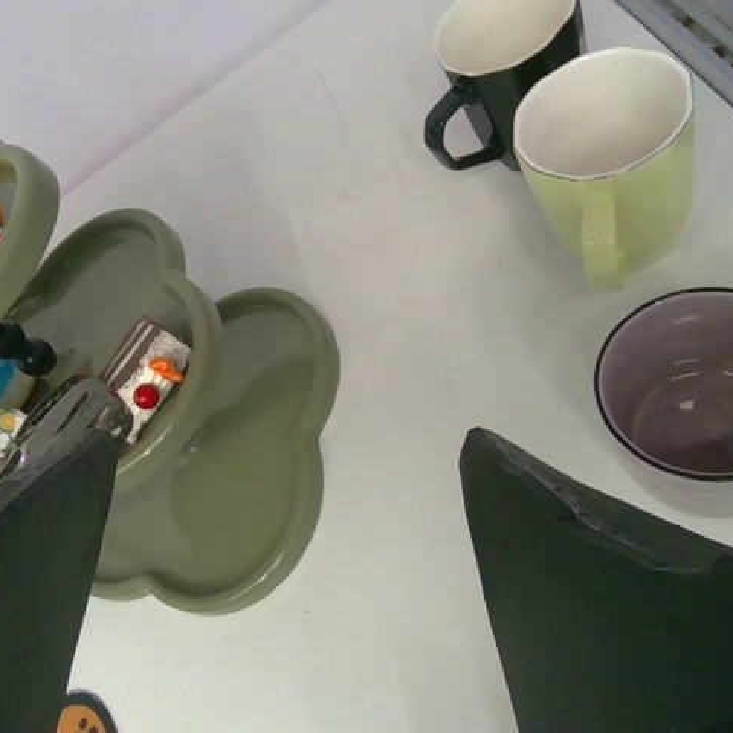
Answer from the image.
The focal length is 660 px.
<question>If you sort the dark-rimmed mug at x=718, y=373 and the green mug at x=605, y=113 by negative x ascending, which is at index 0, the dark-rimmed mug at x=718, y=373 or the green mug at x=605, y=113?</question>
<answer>The dark-rimmed mug</answer>
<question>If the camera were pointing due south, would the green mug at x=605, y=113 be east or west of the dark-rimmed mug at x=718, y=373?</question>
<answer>East</answer>
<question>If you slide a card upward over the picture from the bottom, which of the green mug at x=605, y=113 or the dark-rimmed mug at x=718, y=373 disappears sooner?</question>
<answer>The dark-rimmed mug</answer>
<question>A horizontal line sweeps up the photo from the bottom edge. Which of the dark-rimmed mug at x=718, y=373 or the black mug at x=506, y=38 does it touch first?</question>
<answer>The dark-rimmed mug</answer>
